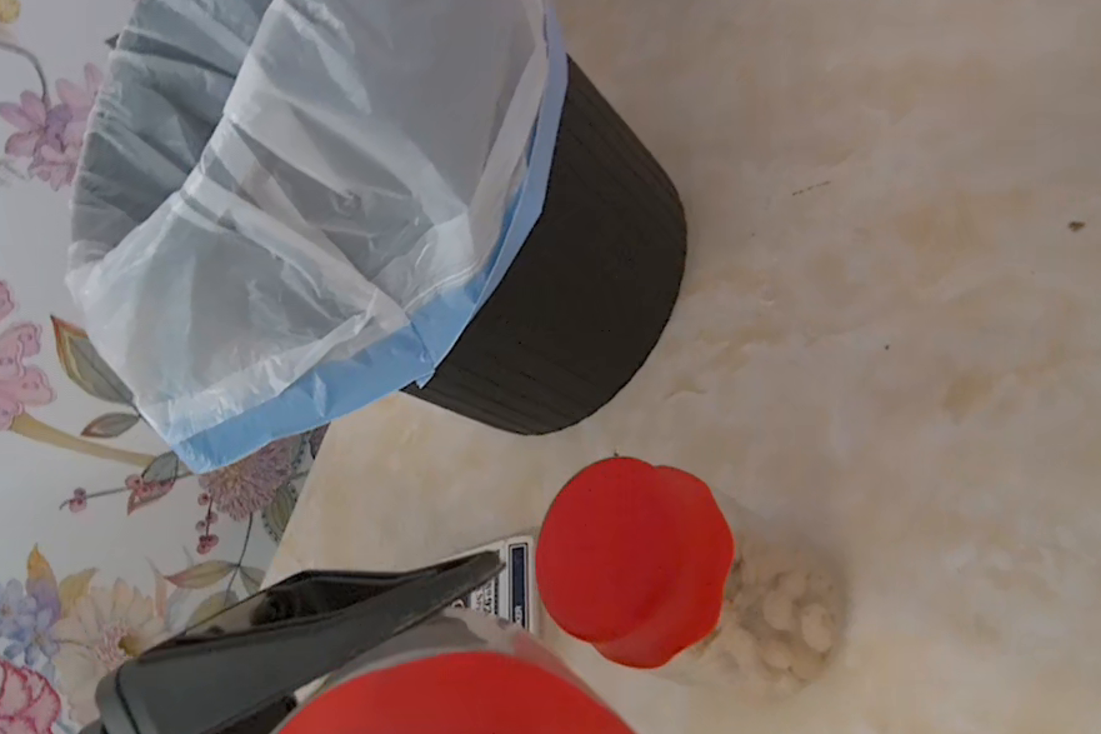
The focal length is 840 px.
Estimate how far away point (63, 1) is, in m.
0.59
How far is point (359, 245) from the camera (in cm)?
34.4
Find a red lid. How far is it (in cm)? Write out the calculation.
Position in the image: (635, 558)
Edge pixels: (539, 539), (725, 585)
Apparent size = √((725 − 539)² + (585 − 539)²) = 192 px
True size ≈ 7.1 cm
Depth = focal length × true size ÷ apparent size = 840 × 7.1 ÷ 192 = 31.1 cm
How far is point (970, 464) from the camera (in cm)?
34.5
